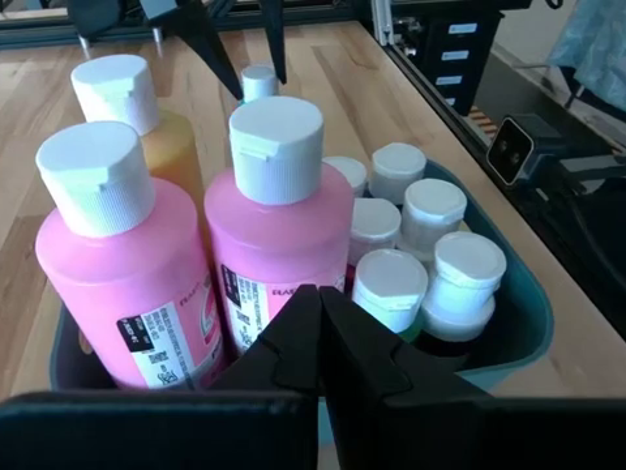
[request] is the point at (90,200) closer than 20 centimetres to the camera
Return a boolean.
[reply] True
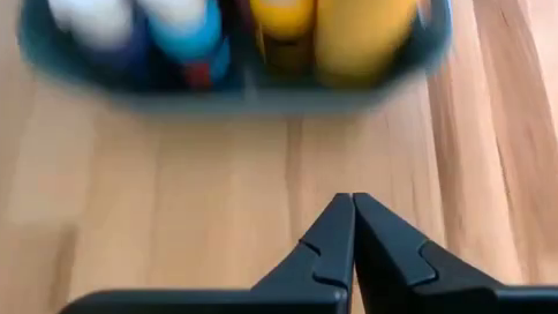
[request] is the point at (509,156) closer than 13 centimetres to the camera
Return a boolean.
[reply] False
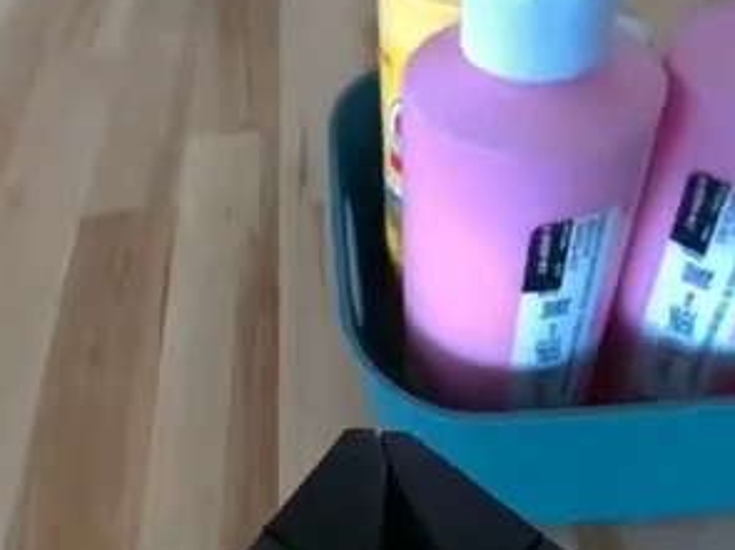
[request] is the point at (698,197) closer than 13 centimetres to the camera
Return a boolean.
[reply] False
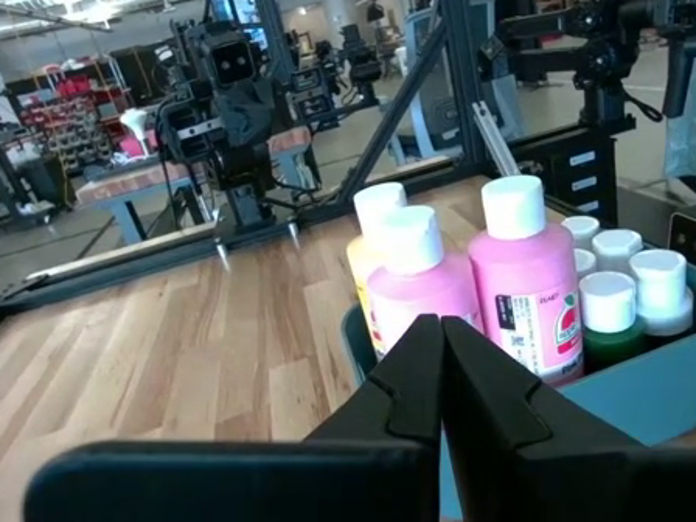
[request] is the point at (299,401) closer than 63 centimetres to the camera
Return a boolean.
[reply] True
